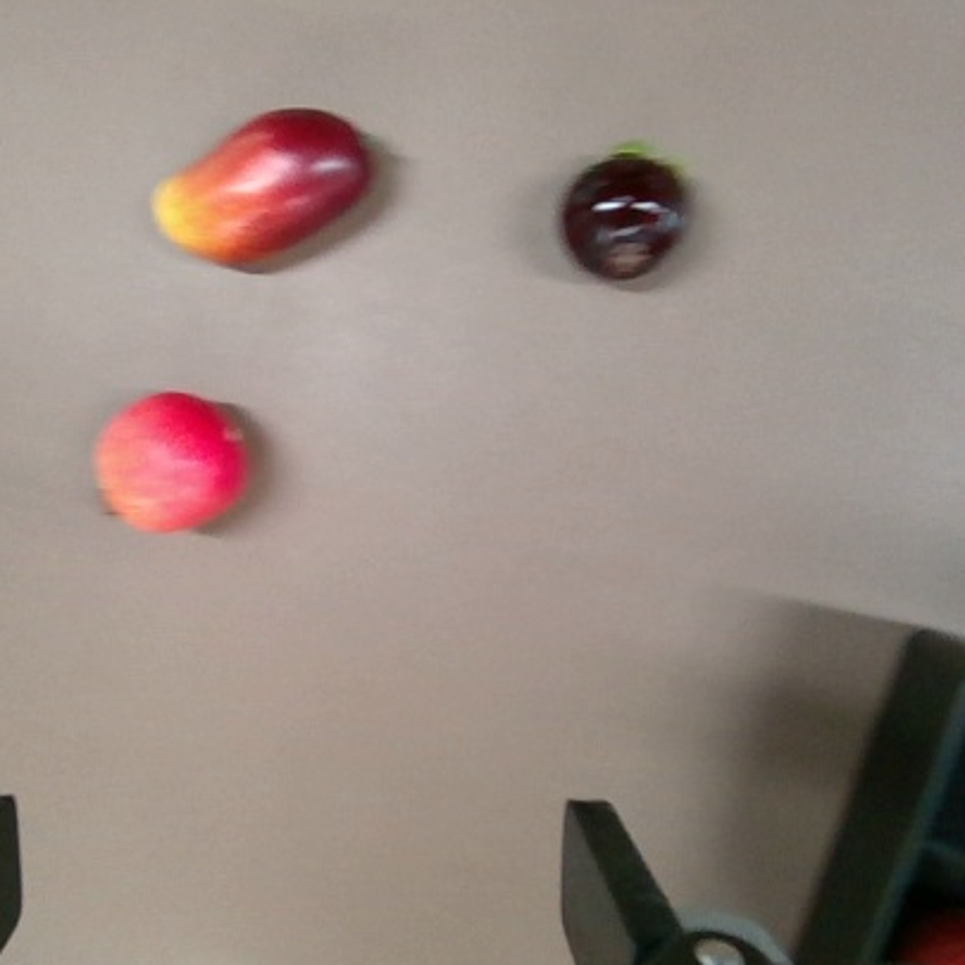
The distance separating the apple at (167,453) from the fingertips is 33.9 centimetres.
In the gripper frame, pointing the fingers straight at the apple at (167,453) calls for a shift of 8.4 centimetres left and 5.7 centimetres up.
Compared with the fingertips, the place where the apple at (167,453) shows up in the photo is higher.
